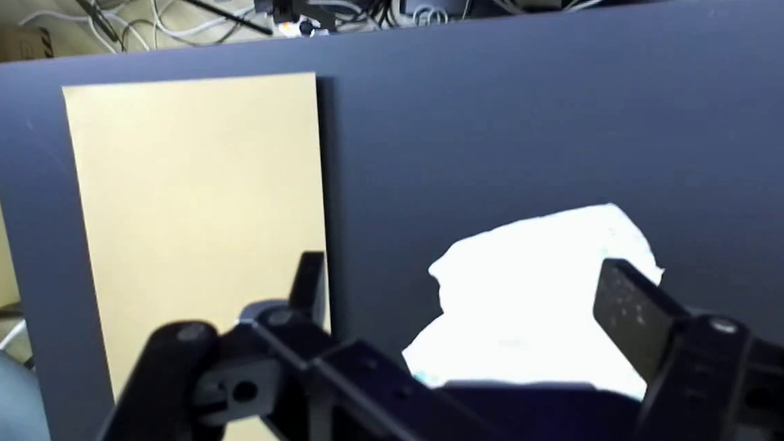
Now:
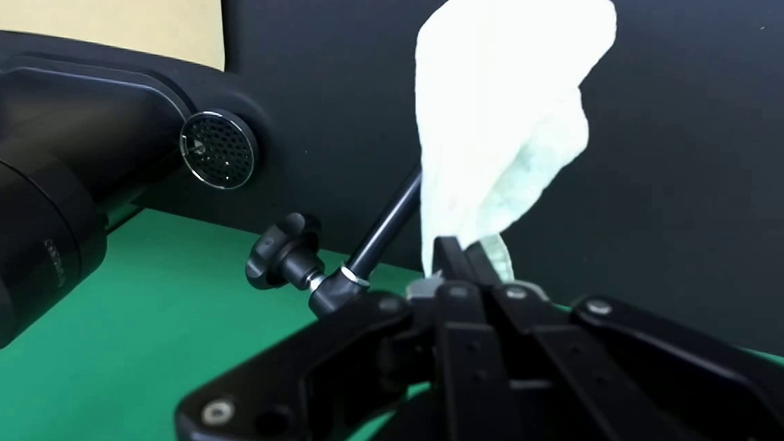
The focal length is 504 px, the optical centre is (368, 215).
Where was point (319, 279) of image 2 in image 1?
out of view
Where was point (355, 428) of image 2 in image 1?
on the gripper
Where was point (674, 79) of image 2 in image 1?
out of view
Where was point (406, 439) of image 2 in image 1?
on the gripper
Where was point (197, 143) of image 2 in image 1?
out of view
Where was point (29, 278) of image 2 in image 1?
out of view
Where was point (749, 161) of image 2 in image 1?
out of view
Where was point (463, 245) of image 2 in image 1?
moved
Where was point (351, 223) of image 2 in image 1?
out of view
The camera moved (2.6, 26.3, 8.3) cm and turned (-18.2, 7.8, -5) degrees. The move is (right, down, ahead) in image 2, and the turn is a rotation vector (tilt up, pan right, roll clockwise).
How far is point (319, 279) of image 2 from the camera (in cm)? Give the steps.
Same point in image 1: out of view, so can't triangulate
Depth by eye ≈ 38.1 cm
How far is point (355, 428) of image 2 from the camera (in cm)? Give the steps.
Same point in image 1: it moves with the camera, so can't triangulate
Depth by eye ≈ 11.3 cm
